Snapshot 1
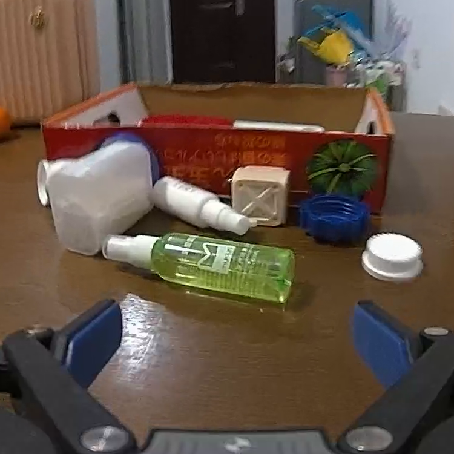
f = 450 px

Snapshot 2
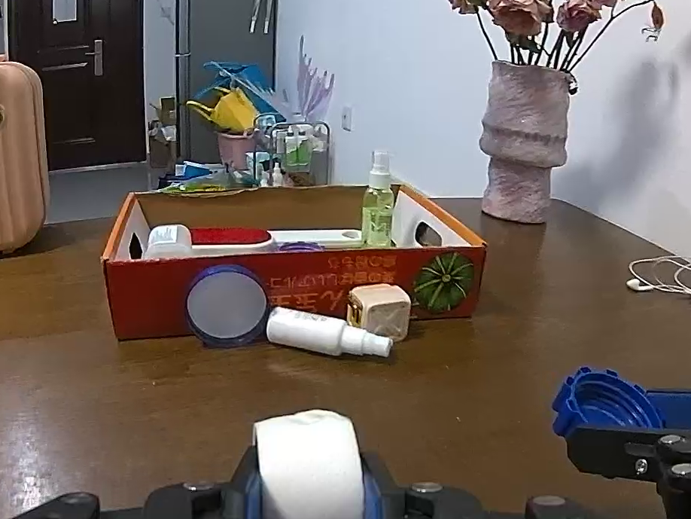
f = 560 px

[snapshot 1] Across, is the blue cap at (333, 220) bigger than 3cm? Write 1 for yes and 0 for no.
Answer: 1
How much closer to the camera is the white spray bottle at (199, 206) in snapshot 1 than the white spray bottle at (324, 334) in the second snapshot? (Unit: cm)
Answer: 8.2cm
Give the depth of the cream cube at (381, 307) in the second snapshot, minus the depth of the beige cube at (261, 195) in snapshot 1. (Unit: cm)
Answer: 9.1cm
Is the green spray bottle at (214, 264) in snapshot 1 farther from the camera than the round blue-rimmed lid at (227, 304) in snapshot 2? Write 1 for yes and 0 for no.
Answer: 0
